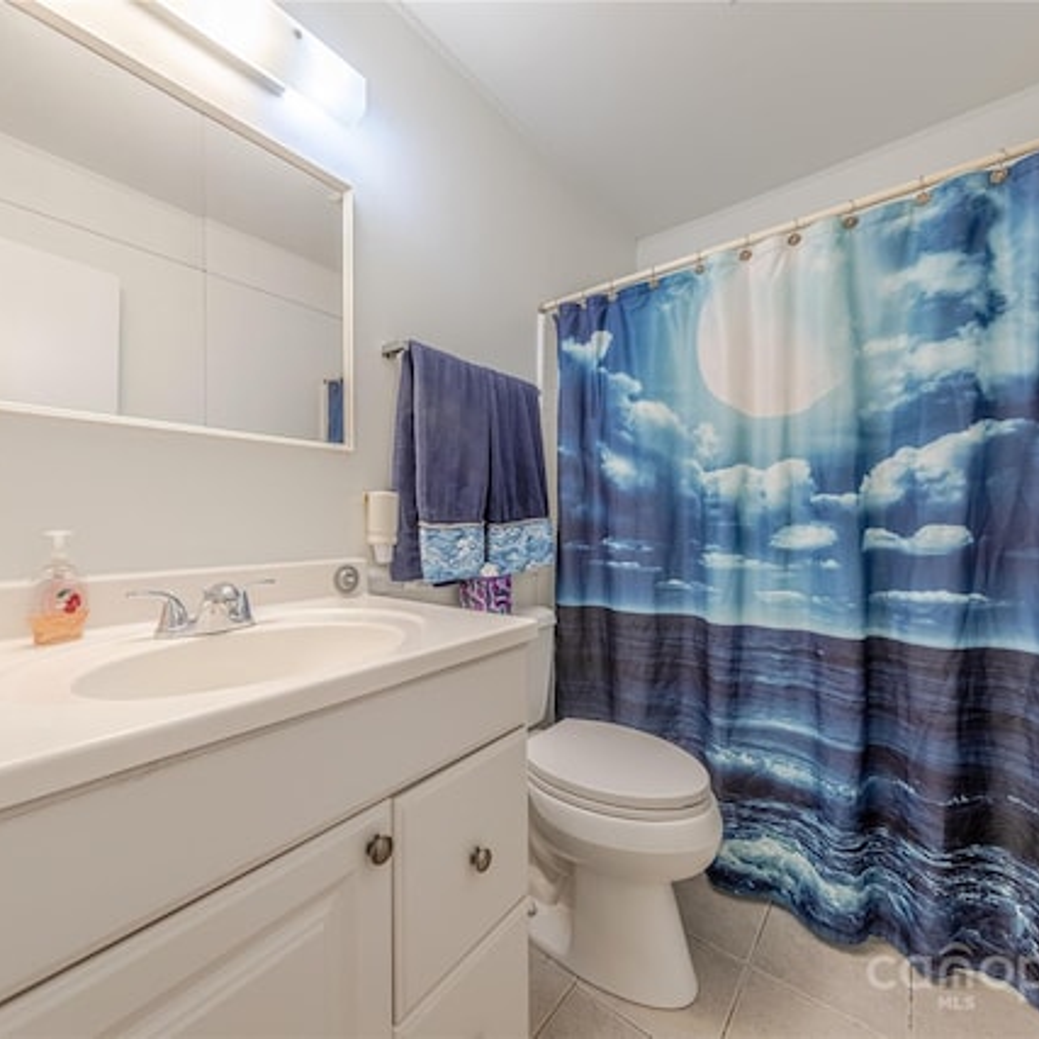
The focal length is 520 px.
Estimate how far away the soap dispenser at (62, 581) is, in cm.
73.1
